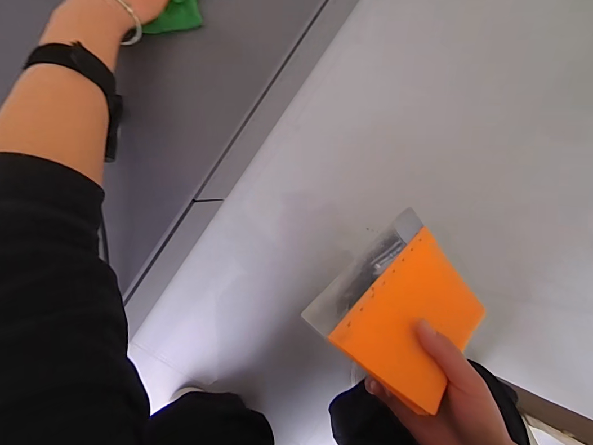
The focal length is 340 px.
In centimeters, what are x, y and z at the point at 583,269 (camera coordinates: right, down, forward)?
(97.7, 16.0, 115.7)

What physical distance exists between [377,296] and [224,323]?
1.606 feet

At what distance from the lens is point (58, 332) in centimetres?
20.0

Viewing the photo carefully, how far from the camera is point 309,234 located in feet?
2.386

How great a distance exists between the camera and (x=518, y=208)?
132.0 centimetres

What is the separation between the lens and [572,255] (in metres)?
1.184

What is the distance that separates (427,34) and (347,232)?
2.269 ft

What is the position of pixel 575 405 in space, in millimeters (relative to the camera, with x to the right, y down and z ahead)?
(878, 575, 1069)

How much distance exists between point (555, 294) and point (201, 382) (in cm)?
124.7

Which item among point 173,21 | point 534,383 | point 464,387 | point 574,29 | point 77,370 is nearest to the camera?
point 77,370

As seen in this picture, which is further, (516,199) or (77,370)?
(516,199)

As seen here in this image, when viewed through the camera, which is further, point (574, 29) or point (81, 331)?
point (574, 29)

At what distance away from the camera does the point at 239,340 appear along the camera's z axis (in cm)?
71.1

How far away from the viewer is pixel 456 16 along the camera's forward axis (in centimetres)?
92.6

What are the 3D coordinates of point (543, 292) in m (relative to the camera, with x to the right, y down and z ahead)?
(0.920, 0.261, 1.266)

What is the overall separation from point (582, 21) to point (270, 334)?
85.4 cm

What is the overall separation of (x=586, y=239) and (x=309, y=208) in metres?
1.024

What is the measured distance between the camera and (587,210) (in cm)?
108.5

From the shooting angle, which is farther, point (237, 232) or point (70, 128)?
point (237, 232)

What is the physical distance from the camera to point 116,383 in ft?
0.680

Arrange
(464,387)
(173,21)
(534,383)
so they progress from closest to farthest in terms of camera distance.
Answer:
(464,387) → (173,21) → (534,383)

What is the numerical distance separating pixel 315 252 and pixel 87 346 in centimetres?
55.1

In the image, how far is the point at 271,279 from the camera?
2.335 ft
